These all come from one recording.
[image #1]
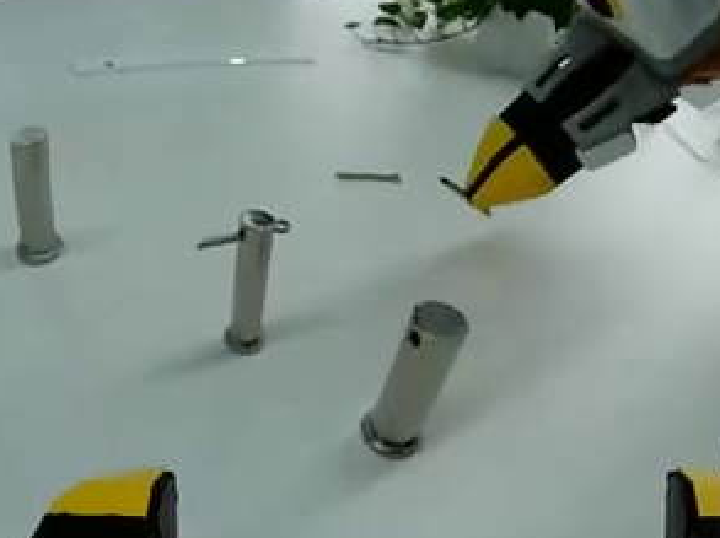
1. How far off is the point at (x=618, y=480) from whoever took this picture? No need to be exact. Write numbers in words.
Twenty centimetres
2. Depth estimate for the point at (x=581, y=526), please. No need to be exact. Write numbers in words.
Eighteen centimetres
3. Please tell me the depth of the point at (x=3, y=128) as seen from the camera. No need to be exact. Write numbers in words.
Thirty-two centimetres
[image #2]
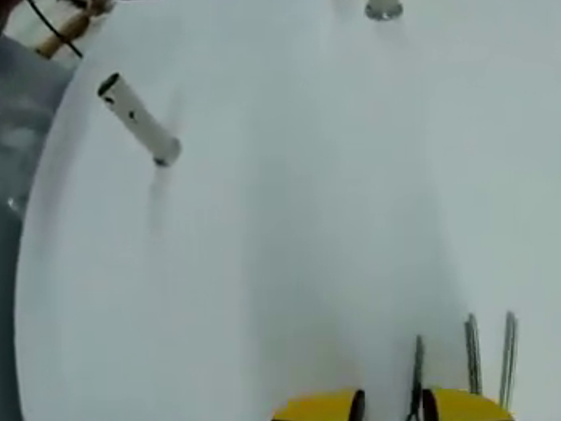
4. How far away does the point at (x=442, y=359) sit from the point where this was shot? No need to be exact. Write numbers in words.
Eleven centimetres
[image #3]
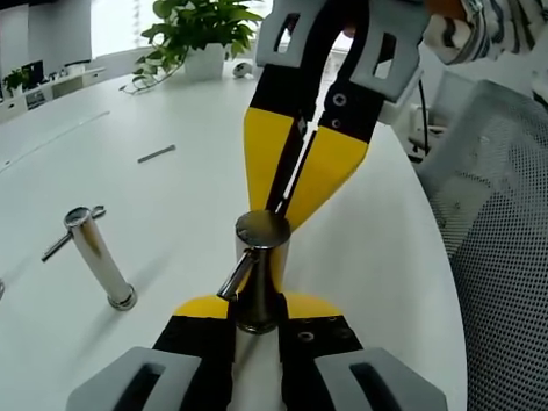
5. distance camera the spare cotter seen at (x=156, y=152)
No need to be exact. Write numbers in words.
Twenty-six centimetres
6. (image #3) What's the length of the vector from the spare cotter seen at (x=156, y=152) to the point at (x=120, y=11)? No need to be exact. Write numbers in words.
Three hundred seventy-two centimetres
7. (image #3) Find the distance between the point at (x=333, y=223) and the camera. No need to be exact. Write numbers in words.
Nineteen centimetres
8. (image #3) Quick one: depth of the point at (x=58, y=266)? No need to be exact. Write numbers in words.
Twelve centimetres
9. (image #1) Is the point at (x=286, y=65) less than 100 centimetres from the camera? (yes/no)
Yes
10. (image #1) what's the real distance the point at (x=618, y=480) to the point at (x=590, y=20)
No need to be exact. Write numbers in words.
Twenty-four centimetres
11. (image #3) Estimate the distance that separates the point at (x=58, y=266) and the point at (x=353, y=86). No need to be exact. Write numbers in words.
Twenty centimetres
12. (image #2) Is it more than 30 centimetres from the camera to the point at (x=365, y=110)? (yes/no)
No
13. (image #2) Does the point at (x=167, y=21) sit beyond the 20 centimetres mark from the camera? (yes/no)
Yes
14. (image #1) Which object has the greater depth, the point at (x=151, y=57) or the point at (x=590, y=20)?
The point at (x=151, y=57)
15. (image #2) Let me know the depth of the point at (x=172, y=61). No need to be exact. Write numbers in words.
Twenty-four centimetres
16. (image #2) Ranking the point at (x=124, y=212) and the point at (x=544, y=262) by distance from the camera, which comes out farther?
The point at (x=124, y=212)
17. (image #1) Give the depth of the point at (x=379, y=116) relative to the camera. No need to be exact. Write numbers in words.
Forty-nine centimetres
